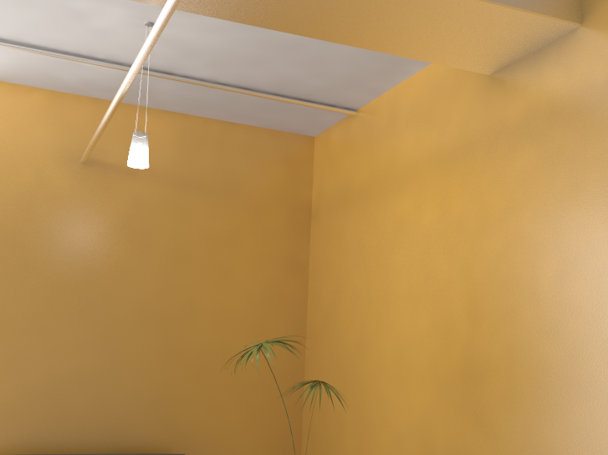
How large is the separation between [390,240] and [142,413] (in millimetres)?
3209

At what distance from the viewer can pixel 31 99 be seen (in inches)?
308

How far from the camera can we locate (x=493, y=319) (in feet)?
18.3

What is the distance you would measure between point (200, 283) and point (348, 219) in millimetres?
1798

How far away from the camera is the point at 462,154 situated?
6.20 m

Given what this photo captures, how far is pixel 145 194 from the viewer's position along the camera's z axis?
26.8ft

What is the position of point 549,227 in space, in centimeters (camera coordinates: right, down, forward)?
(170, 0, 514)

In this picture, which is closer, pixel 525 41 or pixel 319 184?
pixel 525 41

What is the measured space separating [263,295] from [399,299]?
7.11 ft

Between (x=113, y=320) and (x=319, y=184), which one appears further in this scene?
(x=319, y=184)

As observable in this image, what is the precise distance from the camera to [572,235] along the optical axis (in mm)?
4930

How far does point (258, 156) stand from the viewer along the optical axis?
8780 millimetres

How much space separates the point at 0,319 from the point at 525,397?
510cm

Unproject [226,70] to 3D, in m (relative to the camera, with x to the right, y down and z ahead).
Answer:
(-0.75, -1.51, 7.20)

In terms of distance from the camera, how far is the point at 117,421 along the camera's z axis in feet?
25.2

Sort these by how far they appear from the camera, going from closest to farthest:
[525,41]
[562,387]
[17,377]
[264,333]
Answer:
[562,387], [525,41], [17,377], [264,333]

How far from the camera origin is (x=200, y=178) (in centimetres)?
845

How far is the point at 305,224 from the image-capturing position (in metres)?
8.90

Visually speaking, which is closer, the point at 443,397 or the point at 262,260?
the point at 443,397

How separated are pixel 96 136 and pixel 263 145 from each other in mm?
2374

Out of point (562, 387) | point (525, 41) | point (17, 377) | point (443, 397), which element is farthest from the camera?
point (17, 377)

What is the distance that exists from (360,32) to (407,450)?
11.6 ft

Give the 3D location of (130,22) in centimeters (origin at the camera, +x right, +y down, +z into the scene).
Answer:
(-145, -171, 628)
